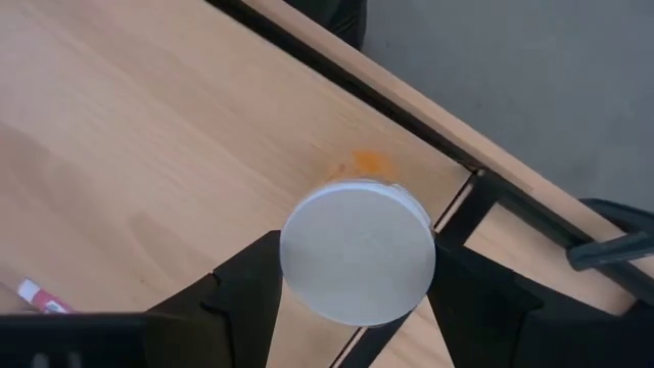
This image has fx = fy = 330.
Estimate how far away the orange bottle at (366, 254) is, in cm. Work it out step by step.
True span ≈ 4.5 cm
Opposite edges: (310, 193), (414, 307)
Span in the image = √((414 − 310)² + (307 − 193)²) = 154 px
Depth = focal length × true span / span in the image = 330 × 4.5 / 154 = 9.6 cm
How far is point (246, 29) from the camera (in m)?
0.170
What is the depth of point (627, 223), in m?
0.293
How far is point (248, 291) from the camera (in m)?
0.069
